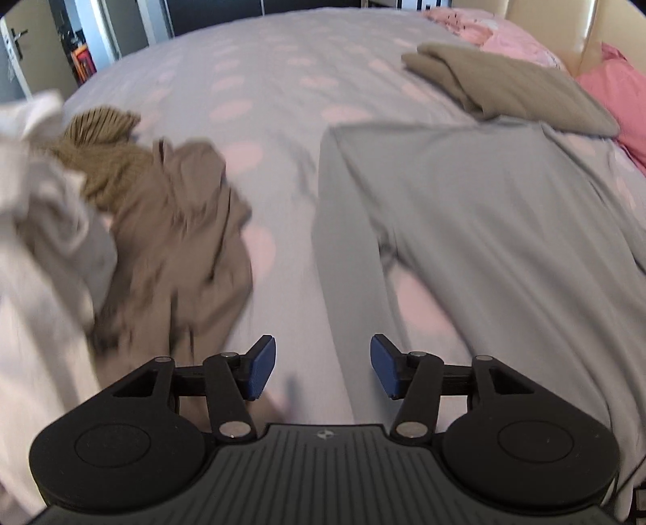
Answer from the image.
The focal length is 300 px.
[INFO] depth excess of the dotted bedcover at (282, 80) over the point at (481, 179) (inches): 6.5
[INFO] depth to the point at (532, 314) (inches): 8.5
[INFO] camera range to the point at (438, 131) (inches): 14.6
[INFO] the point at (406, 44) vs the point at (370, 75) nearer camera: point at (370, 75)
